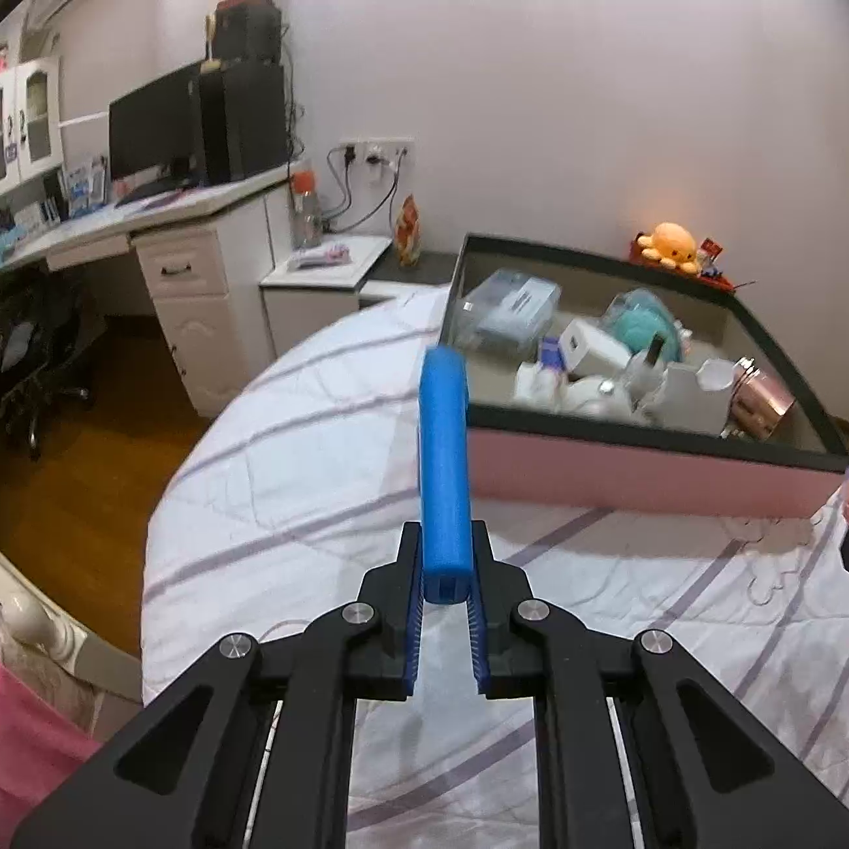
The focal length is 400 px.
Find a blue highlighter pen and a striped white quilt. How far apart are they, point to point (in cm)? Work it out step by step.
Blue highlighter pen: pixel (445, 457), depth ≈ 11.0 cm
Striped white quilt: pixel (292, 496), depth ≈ 19.3 cm
Offset in the image plane ≈ 8.0 cm
Depth offset = 19.3 - 11.0 = 8.3 cm
Straight-line distance = √(offset in the image plane² + depth offset²) = √(8.0² + 8.3²) = 11.5 cm
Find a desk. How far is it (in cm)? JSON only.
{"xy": [174, 260], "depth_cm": 80.6}
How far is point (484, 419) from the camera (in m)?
0.17
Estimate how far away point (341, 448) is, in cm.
21.7
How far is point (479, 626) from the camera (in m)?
0.08
